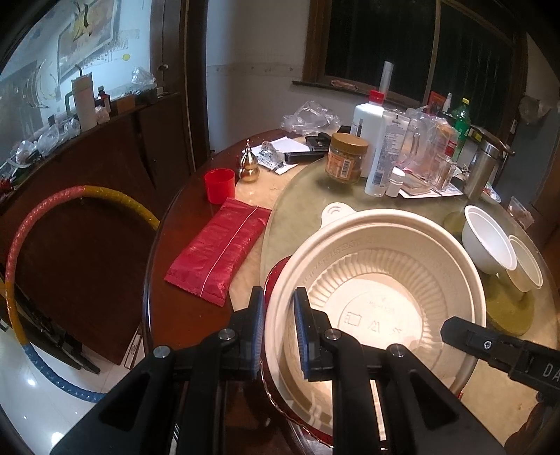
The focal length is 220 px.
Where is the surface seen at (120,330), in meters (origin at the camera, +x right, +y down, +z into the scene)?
(-0.736, 0.438, 0.740)

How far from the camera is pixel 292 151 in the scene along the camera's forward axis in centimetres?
50.8

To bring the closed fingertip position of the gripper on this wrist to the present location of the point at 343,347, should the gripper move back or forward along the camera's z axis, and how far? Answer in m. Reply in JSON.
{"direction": "back", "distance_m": 0.063}

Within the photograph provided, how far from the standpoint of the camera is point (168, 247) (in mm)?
281

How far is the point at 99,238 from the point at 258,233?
0.762 metres

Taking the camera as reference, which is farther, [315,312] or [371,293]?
[371,293]

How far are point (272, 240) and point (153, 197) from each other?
1.011 metres

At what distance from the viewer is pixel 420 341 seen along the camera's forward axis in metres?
0.114

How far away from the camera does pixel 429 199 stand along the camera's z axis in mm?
430

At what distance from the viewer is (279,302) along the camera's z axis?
0.109 metres

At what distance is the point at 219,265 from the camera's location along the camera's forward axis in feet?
0.815

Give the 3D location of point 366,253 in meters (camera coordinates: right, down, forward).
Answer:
(0.065, 0.012, 0.148)

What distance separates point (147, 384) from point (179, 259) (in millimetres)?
216

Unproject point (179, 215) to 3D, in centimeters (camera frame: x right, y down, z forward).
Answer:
(-16.2, -3.5, 33.0)

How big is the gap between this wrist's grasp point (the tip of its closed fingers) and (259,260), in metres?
0.147

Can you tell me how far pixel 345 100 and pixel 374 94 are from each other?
117.9cm

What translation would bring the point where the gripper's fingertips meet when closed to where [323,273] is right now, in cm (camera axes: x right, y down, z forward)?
(3.1, -1.1, 1.0)

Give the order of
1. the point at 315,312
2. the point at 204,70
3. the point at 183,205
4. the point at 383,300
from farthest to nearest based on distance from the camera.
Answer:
the point at 204,70, the point at 183,205, the point at 383,300, the point at 315,312

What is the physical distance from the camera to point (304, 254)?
0.423 ft

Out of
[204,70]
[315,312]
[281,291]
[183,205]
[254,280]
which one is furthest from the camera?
[204,70]

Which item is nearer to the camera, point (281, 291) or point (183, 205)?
point (281, 291)

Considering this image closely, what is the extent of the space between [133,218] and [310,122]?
2.698ft

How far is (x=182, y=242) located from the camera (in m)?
0.290

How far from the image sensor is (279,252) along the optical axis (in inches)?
11.20

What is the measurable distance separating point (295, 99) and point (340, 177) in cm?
129.8

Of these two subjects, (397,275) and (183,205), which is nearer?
(397,275)

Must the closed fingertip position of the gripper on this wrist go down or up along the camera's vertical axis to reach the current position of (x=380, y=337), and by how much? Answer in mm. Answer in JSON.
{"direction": "down", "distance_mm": 35}
